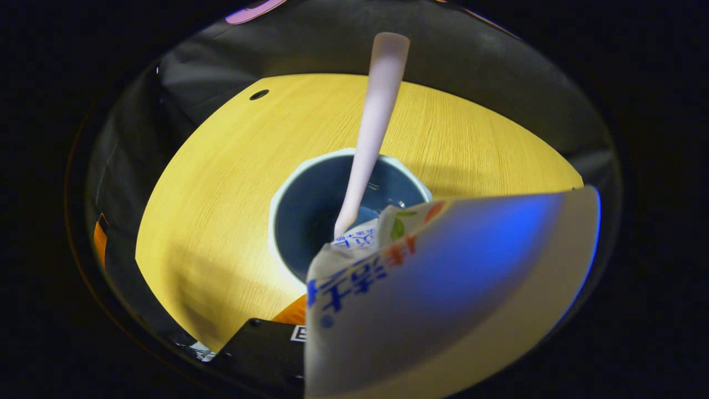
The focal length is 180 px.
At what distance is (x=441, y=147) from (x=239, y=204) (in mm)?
262

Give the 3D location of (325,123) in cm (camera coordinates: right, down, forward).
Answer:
(-4.1, -12.5, 21.8)

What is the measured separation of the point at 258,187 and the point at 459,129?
11.09 inches

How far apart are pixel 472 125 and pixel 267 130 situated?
12.27 inches

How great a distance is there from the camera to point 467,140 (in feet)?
0.632

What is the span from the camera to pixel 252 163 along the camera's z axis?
0.206 metres

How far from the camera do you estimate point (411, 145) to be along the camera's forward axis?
0.190 meters

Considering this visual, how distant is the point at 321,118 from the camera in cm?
22.2

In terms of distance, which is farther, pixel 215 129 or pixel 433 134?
pixel 215 129

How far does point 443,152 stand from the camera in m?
0.186

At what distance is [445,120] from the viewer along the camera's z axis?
8.00 inches

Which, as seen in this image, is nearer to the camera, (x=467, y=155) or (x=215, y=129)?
(x=467, y=155)

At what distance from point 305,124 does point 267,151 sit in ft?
0.220

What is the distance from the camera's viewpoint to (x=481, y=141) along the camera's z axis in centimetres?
19.2

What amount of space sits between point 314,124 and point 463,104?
258mm

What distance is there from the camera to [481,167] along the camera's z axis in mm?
179

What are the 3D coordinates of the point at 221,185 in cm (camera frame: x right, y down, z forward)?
(-18.9, -3.0, 19.8)

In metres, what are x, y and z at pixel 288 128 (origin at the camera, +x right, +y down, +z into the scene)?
(-0.098, -0.125, 0.223)

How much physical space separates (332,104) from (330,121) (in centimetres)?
4.4

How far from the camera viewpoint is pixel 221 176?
0.203m
